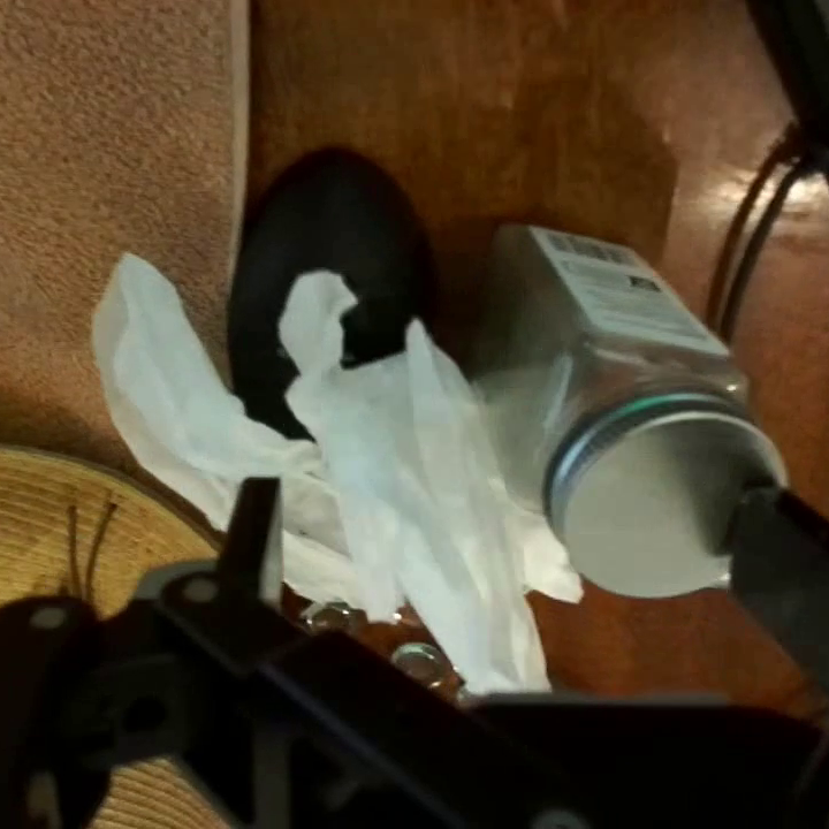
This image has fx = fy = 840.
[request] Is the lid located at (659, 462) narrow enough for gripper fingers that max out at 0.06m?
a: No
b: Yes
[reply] b: Yes
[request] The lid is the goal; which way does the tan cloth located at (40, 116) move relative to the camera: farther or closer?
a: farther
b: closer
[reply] b: closer
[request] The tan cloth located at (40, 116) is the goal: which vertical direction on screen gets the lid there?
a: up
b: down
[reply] a: up
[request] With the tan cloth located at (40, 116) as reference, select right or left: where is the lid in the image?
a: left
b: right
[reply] b: right
